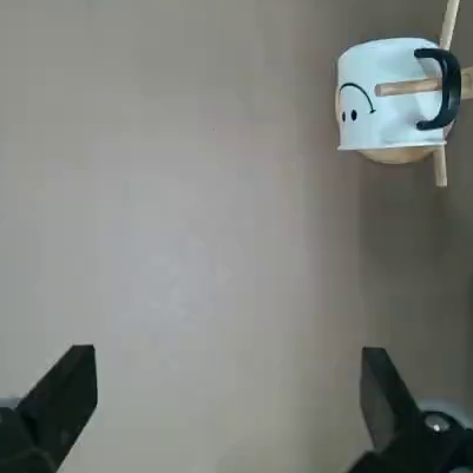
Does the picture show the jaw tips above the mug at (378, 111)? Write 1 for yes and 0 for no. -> 0.
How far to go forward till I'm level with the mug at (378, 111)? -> Approximately 20.4 centimeters.
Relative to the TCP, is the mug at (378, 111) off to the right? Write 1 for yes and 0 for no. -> 1
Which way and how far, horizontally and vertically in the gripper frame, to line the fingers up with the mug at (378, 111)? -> Right by 9.7 centimeters, up by 9.7 centimeters.
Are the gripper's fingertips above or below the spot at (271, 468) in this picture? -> Above.
